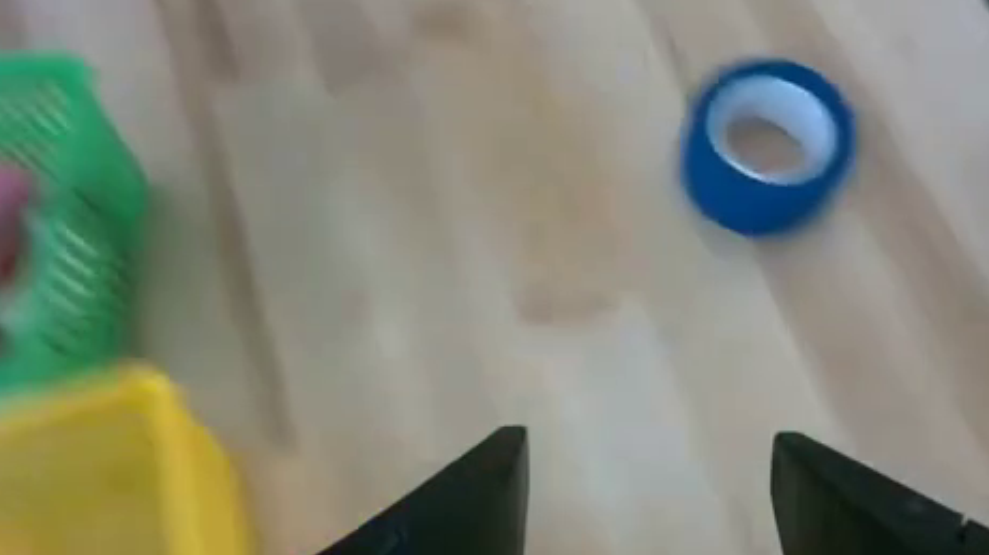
1. sideways + vertical offset from gripper axis to the blue roll at (766, 144)
Measure in centimetres.
right 6.1 cm, up 3.3 cm
2. By how much should the gripper move forward to bring its tips level with the blue roll at (766, 144) (centimetres)?
18.9 cm
